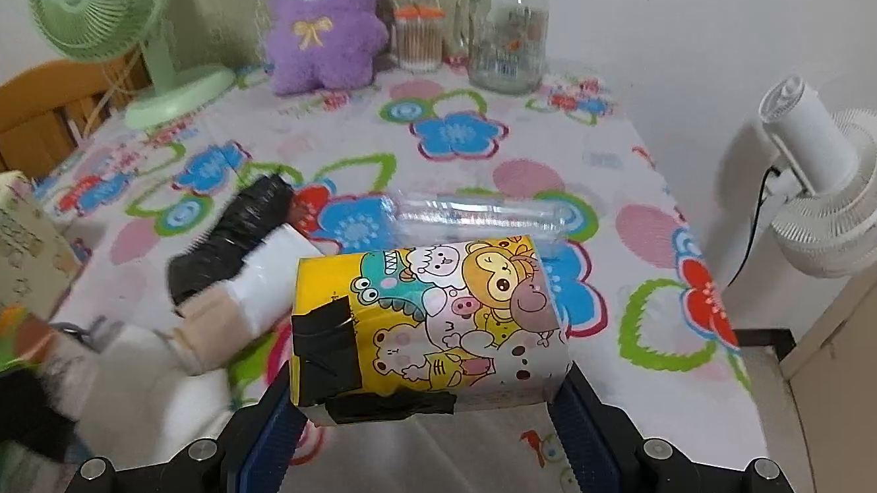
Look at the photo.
Query: In a depth map where nearer surfaces are rendered brighter, which of the purple plush toy or the yellow cartoon-animal tissue pack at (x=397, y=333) would appear brighter?
Result: the yellow cartoon-animal tissue pack
Query: If the yellow cartoon-animal tissue pack and the purple plush toy swapped places, would the yellow cartoon-animal tissue pack end up closer to the camera than it is now?
Result: no
Query: After a quarter turn clockwise of the image, which of the yellow cartoon-animal tissue pack or the purple plush toy lies closer to the right edge?
Result: the purple plush toy
